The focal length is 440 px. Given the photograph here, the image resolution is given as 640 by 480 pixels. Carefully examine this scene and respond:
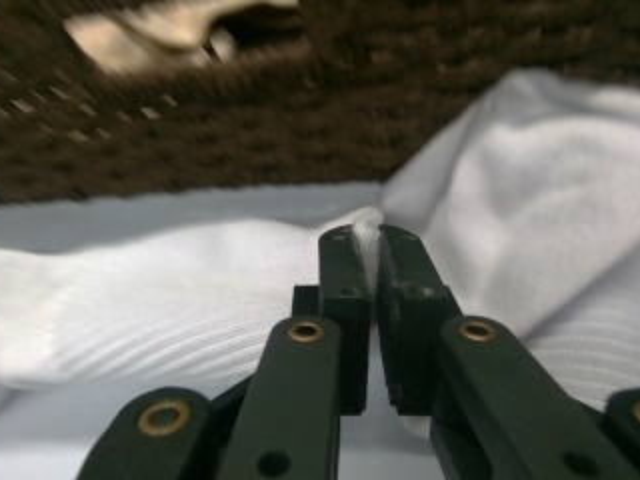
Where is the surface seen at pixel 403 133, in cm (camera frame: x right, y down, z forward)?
(3.0, -3.8, 15.5)

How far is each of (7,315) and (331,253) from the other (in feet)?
0.387

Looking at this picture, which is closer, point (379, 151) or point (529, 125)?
point (529, 125)

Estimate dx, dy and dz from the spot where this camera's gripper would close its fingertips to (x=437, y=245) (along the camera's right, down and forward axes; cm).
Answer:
(1.9, -0.5, 0.2)

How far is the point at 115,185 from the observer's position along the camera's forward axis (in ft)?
0.673

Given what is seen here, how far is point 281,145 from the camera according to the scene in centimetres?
17.2

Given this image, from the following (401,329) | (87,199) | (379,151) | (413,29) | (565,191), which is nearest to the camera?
(401,329)

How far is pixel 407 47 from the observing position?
0.420 ft

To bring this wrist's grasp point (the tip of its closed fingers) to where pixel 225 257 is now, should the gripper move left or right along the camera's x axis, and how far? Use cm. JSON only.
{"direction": "left", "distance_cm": 4.2}

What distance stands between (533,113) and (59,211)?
218 mm

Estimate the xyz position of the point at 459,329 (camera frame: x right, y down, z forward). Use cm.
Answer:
(2.3, 1.5, 7.1)

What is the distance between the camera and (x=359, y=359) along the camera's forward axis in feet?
0.260

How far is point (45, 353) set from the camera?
127 mm

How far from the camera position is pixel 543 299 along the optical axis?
86mm

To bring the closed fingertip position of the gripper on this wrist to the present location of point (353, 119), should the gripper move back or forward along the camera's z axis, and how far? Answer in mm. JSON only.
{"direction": "forward", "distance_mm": 43}

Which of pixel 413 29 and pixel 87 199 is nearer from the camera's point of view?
pixel 413 29

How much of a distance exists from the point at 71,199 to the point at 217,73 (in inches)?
4.95

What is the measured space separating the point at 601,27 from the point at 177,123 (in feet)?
0.476

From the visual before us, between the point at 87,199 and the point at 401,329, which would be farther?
the point at 87,199

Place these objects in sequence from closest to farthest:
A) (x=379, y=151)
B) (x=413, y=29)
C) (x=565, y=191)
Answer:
(x=565, y=191) < (x=413, y=29) < (x=379, y=151)

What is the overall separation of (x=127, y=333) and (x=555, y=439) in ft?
0.356

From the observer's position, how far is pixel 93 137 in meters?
0.186

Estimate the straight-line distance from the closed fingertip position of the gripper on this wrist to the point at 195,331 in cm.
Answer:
5.0

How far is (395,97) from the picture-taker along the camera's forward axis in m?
0.145

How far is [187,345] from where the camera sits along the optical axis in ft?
0.391

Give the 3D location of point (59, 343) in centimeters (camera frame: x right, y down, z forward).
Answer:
(-7.6, 3.0, 12.8)

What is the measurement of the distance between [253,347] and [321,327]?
0.175 ft
